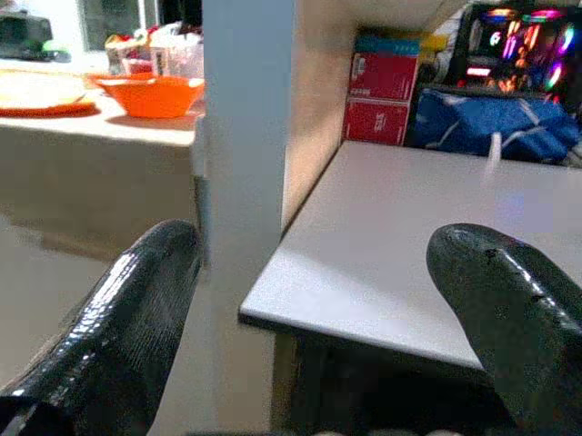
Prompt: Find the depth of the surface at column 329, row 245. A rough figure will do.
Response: 38cm

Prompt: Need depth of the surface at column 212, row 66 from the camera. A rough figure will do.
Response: 35cm

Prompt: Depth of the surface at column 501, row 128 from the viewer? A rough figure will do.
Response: 81cm

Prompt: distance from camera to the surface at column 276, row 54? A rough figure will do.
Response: 33cm

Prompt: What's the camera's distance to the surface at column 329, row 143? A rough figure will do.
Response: 72cm

